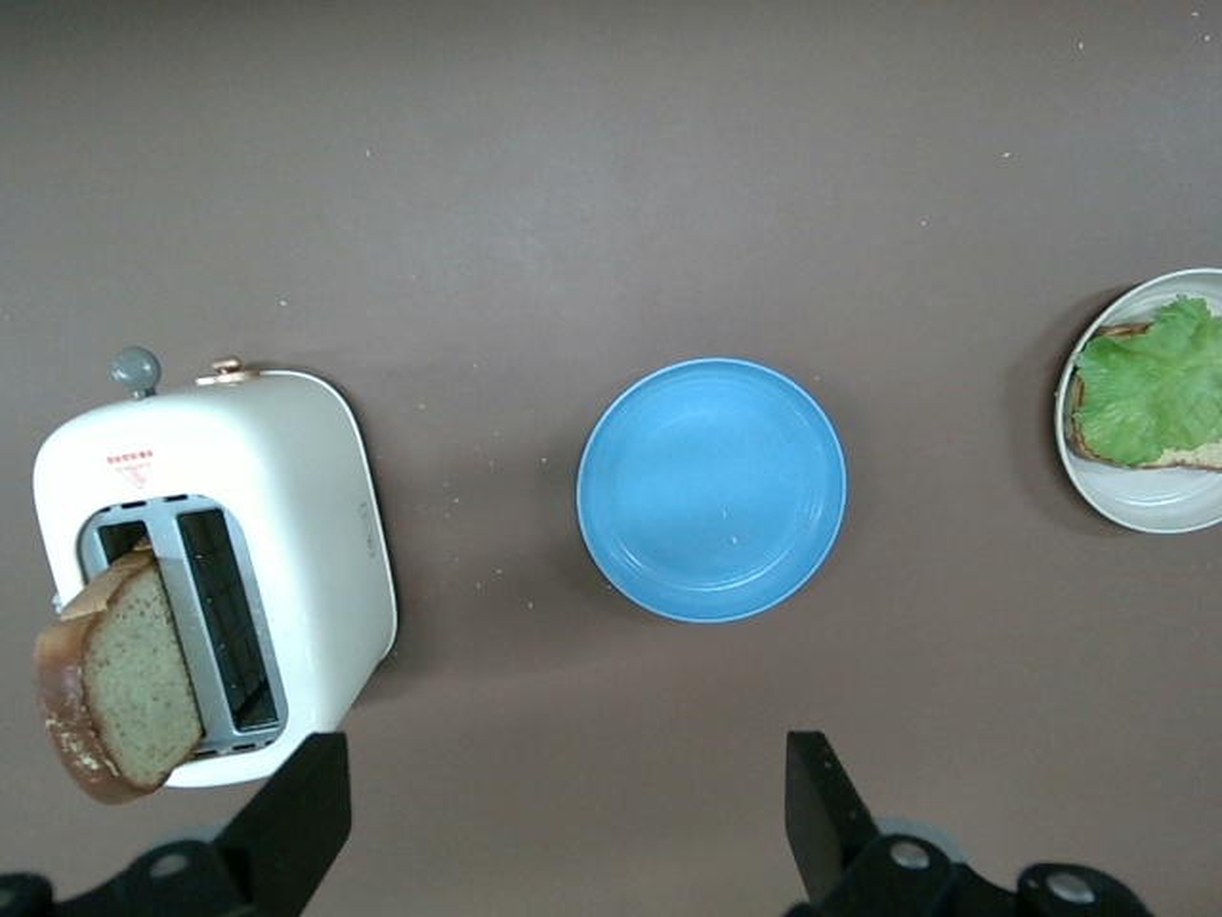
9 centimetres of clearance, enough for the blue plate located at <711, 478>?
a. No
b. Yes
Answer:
a
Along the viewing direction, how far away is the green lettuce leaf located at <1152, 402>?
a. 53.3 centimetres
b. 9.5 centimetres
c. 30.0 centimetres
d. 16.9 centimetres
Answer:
a
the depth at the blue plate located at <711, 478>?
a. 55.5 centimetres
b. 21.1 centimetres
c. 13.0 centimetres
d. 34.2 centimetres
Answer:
a
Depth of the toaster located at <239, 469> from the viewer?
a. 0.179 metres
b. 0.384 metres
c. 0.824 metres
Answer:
b
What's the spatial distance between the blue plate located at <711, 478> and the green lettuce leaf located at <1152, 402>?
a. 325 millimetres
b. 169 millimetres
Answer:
a
